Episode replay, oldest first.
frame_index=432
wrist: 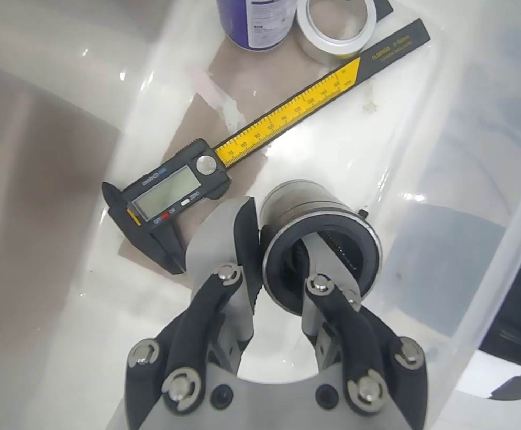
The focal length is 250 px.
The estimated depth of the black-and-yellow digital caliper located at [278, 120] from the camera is 16 cm.
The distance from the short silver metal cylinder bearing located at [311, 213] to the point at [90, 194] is 13 cm.
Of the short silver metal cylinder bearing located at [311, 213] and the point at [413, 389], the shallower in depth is the point at [413, 389].
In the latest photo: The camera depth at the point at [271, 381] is 18 cm.
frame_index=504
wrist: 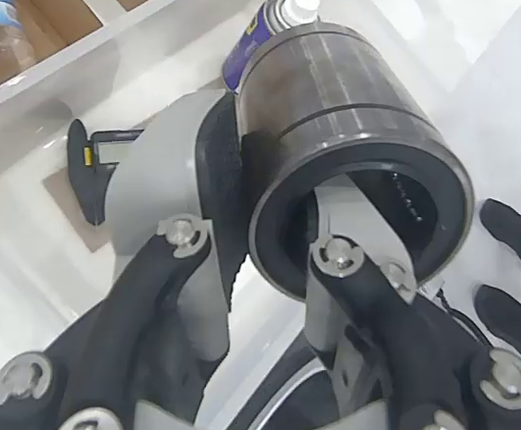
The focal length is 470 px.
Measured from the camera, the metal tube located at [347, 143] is 10 cm away.
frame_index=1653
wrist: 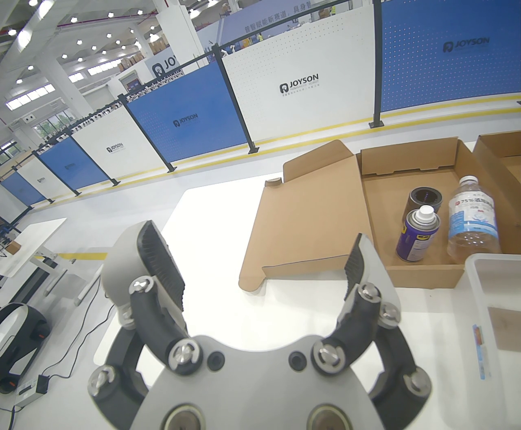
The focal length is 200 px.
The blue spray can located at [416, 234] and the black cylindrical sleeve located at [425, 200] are 11 cm apart.
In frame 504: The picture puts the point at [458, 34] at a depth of 50 cm.
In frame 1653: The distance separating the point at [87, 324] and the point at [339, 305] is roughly 208 cm.
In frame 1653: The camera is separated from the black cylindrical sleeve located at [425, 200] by 34 cm.
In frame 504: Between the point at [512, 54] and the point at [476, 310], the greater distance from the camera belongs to the point at [512, 54].
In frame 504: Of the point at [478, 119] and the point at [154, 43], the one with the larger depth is the point at [478, 119].
